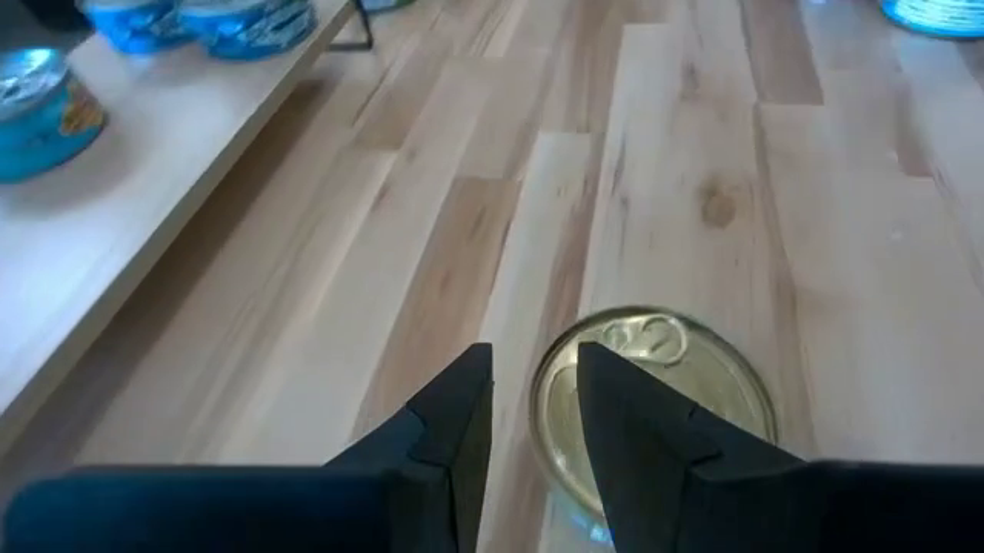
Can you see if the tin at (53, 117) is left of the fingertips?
yes

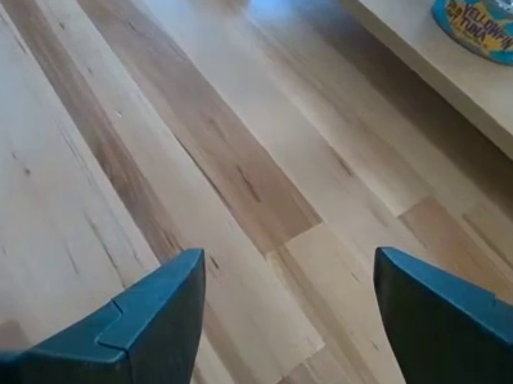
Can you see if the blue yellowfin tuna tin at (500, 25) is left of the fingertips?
no

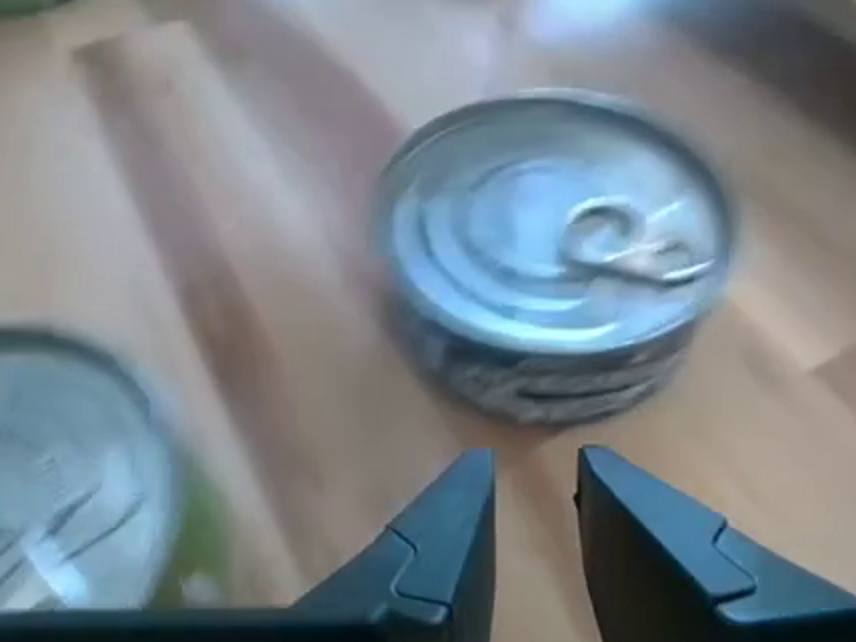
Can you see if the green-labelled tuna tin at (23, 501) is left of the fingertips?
yes

